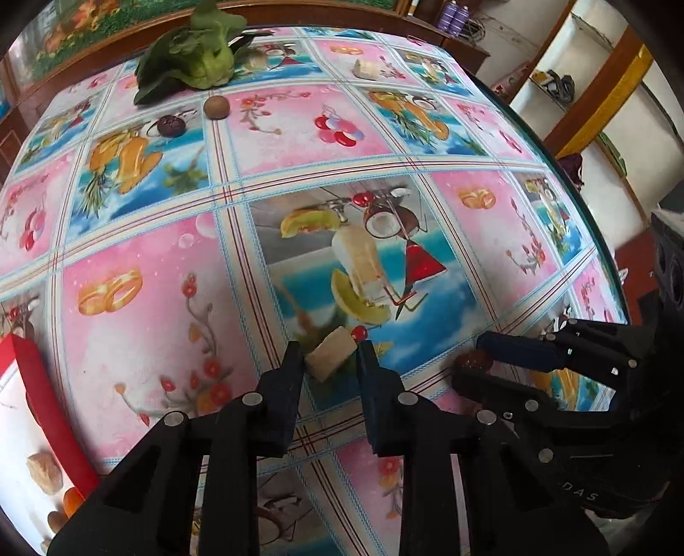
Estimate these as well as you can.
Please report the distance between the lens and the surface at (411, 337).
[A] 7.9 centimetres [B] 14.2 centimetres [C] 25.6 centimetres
B
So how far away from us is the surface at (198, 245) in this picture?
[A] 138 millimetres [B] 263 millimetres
A
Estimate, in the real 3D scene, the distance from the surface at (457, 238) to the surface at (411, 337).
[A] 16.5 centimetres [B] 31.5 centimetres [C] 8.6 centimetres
C
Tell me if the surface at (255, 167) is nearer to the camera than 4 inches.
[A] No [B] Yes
A
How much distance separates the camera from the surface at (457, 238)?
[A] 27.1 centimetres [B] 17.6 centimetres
B
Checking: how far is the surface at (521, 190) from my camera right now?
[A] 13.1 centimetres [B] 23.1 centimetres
B
